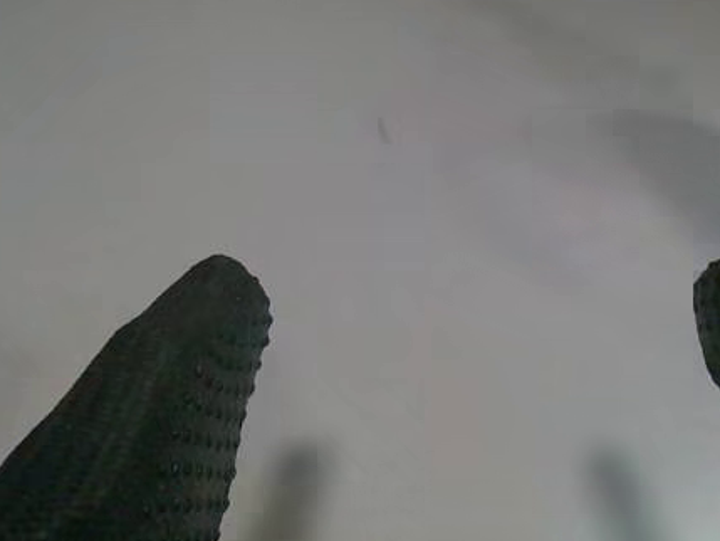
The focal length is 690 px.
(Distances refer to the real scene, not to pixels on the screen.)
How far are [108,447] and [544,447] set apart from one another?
0.145 meters

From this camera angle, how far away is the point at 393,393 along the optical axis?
0.649 ft

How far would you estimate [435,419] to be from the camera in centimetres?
19.1

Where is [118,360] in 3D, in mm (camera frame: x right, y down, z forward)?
(-25, 9, 74)

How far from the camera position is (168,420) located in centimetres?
7.0

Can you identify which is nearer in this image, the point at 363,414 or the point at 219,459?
the point at 219,459

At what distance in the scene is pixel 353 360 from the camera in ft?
0.681

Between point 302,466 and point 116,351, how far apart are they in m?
0.111

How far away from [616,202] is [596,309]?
0.089 meters

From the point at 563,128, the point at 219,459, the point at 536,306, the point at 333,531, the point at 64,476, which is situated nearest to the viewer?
the point at 64,476

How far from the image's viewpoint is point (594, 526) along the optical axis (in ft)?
0.546

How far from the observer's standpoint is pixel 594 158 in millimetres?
334

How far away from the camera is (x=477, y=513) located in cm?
16.8

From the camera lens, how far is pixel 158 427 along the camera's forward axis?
6.8 centimetres

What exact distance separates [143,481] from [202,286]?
0.100ft

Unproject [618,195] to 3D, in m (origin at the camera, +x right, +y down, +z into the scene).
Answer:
(0.121, -0.035, 0.305)

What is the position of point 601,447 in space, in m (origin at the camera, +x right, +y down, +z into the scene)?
(0.068, 0.050, 0.185)

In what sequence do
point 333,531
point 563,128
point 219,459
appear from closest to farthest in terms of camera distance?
1. point 219,459
2. point 333,531
3. point 563,128

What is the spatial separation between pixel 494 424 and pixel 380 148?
0.172 m

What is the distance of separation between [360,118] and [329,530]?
0.235 meters

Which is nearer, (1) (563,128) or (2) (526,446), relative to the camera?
(2) (526,446)

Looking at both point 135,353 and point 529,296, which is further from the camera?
point 529,296

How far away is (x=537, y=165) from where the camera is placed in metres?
0.325
